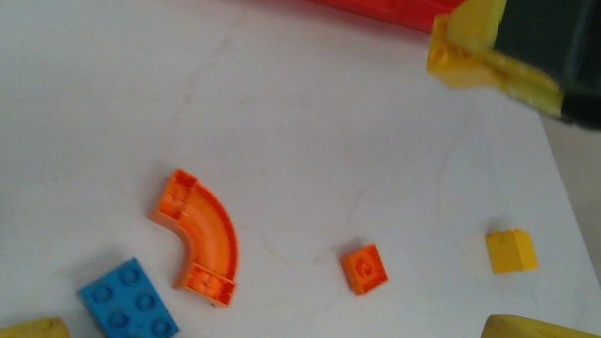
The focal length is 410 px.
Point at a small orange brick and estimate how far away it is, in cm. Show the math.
Position in the image: (366, 273)
Endpoints: (357, 251), (371, 289)
Size in the image = √((371 − 357)² + (289 − 251)²) = 40 px
Actual size ≈ 3.1 cm
Distance from the camera = focal length × actual size ÷ size in the image = 410 × 3.1 ÷ 40 = 31.8 cm
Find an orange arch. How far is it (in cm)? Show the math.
Position in the image: (188, 209)
Endpoints: (173, 174), (223, 305)
Size in the image = √((223 − 173)² + (305 − 174)²) = 140 px
Actual size ≈ 8.5 cm
Distance from the camera = focal length × actual size ÷ size in the image = 410 × 8.5 ÷ 140 = 24.9 cm
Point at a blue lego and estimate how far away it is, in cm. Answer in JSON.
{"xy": [123, 300], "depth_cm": 21.2}
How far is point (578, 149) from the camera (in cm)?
62.3
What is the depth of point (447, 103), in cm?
46.8
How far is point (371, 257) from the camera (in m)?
0.33
